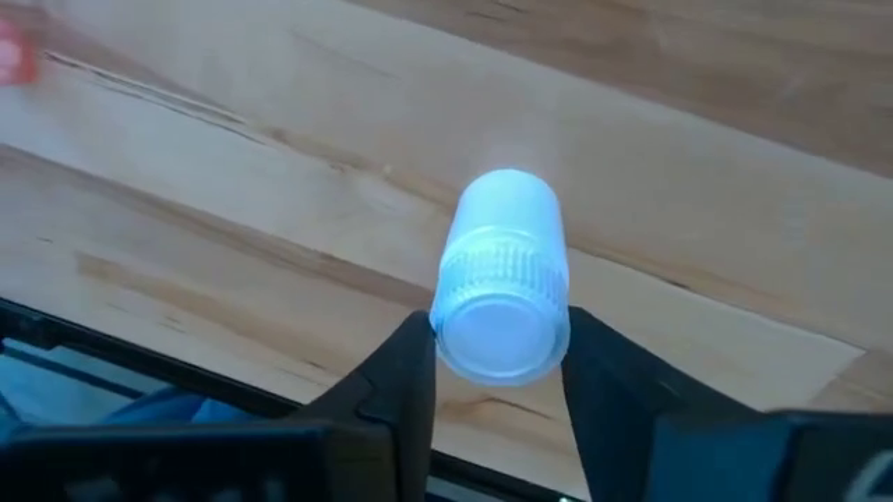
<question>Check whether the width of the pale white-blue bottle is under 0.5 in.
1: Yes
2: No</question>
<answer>2</answer>
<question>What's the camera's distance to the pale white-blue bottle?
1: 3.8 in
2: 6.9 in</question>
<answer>1</answer>
